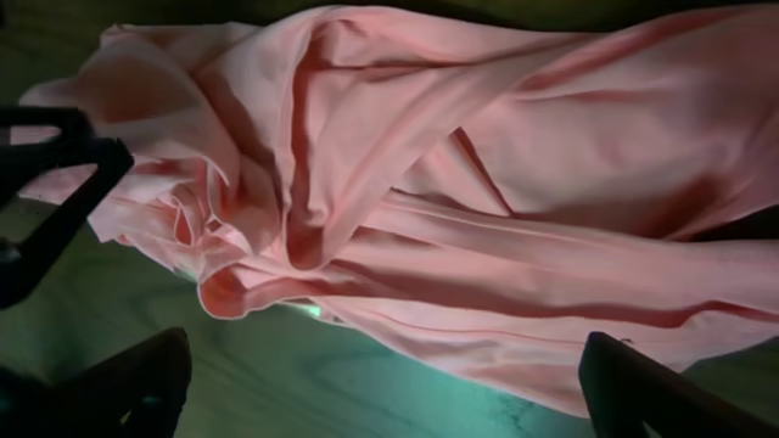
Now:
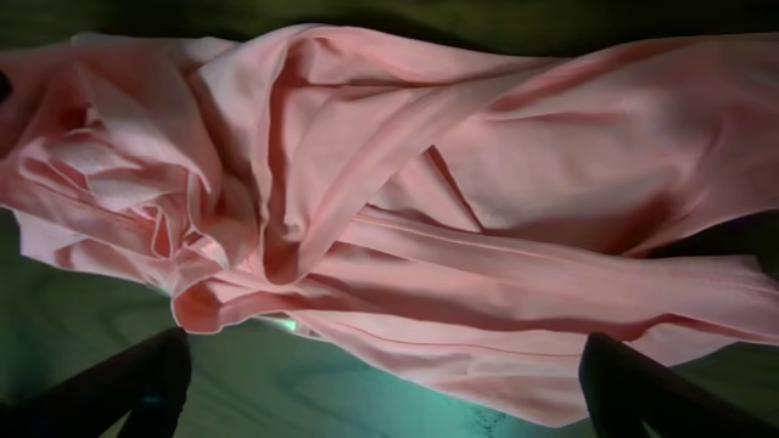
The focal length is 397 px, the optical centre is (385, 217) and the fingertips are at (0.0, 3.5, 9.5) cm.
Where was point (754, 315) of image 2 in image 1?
out of view
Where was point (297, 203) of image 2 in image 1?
[321, 189]
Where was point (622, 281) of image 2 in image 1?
[662, 266]
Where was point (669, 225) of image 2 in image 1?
[717, 208]
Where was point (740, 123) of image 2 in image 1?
out of view
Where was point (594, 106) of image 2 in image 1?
[632, 83]
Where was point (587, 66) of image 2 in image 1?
[624, 41]
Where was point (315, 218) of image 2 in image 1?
[339, 203]
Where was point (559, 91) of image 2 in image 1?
[594, 68]
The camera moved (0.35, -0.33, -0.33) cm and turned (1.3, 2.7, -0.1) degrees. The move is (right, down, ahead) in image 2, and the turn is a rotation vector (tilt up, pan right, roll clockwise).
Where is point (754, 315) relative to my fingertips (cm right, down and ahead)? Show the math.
In image 1: out of view, so can't triangulate
Depth by eye ≈ 13.9 cm
Right of the camera ≈ 13.1 cm
Down from the camera ≈ 3.5 cm
From the fingertips = (right, down, depth) - fingertips = (13.1, 3.5, 13.9) - (0.0, 3.5, 9.5) = (13.1, 0.0, 4.4) cm
Between the fingers? no
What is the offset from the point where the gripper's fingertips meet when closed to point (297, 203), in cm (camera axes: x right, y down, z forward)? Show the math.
In image 1: (321, 189)
Lens distortion: small
Corrected for the turn = (321, 189) rotated by (-1.3, -2.7, 0.1) degrees = (302, 198)
Parallax in x = 302 - 297 = 5 px, too small to triangulate
Depth by eye ≈ 22.9 cm
Right of the camera = (x - centre x) × depth / focal length = (297 - 385) × 22.9 / 397 = -5.1 cm
Down from the camera = (y - centre y) × depth / focal length = (203 - 217) × 22.9 / 397 = -0.8 cm
From the fingertips = (right, down, depth) - fingertips = (-5.1, -0.8, 22.9) - (0.0, 3.5, 9.5) = (-5.1, -4.3, 13.4) cm
Between the fingers? no
